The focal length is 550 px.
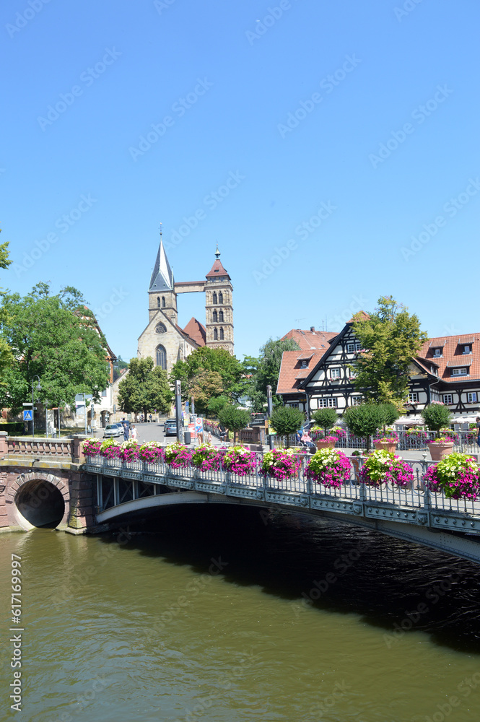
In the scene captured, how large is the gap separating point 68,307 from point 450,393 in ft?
103

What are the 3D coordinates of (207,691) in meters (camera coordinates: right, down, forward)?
(-0.67, 6.86, 11.41)

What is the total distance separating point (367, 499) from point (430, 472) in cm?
196

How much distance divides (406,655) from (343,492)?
3796 millimetres

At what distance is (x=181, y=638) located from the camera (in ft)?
45.8

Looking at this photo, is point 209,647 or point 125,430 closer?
point 209,647

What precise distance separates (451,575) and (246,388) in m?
51.8

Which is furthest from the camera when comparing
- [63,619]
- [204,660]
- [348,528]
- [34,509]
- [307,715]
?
[34,509]

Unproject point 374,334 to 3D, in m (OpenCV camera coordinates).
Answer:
(8.38, -1.64, 34.09)

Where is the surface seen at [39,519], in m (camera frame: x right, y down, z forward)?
(-10.39, 8.20, 28.44)

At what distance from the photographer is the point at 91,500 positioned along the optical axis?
25969mm

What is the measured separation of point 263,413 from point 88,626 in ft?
136

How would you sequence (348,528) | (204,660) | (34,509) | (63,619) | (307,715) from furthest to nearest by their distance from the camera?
(34,509) → (348,528) → (63,619) → (204,660) → (307,715)

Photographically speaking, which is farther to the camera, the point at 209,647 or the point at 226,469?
the point at 226,469

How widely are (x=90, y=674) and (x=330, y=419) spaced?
801 inches

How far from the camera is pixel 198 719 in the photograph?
10.5 metres

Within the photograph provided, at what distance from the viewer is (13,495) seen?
90.1ft

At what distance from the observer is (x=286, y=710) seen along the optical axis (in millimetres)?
10531

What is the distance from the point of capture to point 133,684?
11969 mm

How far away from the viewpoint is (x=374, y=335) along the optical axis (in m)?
34.1

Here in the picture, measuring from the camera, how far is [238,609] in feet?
50.6

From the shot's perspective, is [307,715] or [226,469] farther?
[226,469]

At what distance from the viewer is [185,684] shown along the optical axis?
38.7 ft
